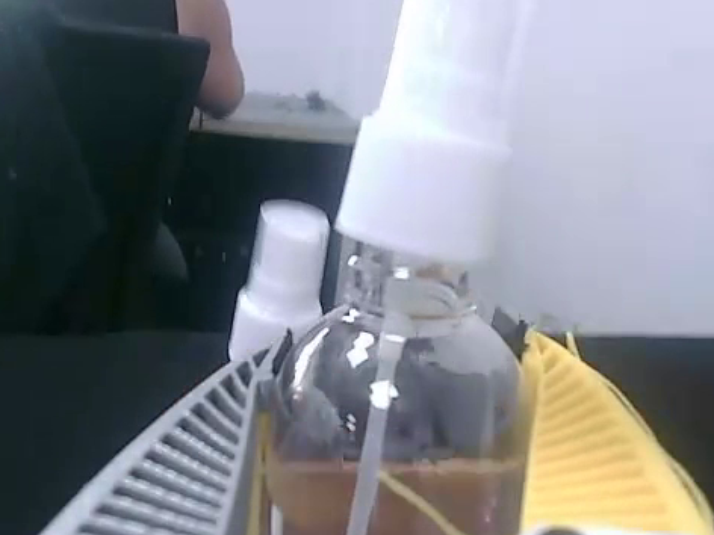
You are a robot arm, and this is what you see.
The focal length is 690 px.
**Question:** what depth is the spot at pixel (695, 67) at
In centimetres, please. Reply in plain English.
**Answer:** It's about 96.9 centimeters away.

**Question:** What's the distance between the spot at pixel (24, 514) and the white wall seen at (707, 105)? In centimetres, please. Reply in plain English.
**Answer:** roughly 97.2 centimeters

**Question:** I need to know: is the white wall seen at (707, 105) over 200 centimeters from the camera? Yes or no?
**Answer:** no

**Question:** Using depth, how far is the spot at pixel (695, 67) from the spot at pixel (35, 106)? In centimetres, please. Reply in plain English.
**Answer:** They're about 87.0 centimeters apart.

